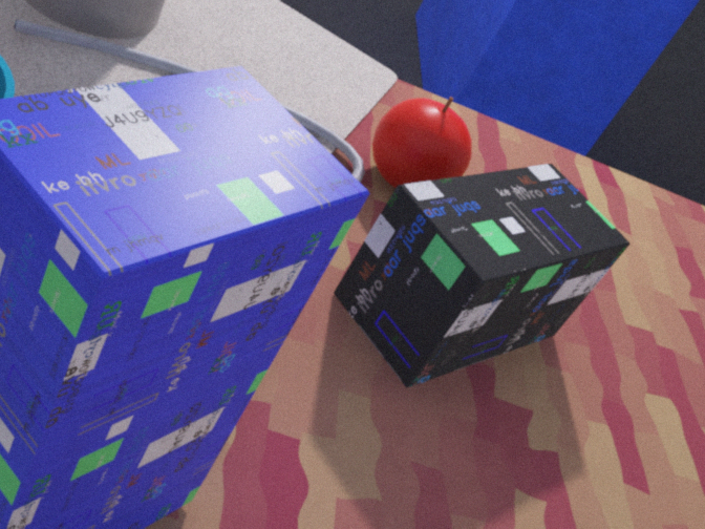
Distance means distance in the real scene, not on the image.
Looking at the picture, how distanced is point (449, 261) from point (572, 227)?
92mm

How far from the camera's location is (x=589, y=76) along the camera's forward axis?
203.2 centimetres

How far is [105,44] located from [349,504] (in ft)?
1.016

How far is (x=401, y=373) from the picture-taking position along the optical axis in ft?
1.548

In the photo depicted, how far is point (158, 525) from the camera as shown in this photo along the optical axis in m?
0.360

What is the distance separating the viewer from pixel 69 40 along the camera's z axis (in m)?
0.551

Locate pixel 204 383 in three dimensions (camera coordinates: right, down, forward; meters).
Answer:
(-0.045, 0.036, 0.291)

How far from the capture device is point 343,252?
529mm

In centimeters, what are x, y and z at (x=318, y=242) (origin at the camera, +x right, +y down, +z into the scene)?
(-1.0, -0.6, 27.5)

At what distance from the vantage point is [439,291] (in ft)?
1.463

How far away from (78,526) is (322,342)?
7.32 inches

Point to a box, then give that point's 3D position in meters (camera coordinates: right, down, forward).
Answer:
(104, 298), at (-0.055, 0.008, 0.213)

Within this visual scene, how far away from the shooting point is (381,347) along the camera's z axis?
18.87 inches

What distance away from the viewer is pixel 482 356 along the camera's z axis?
0.505 metres
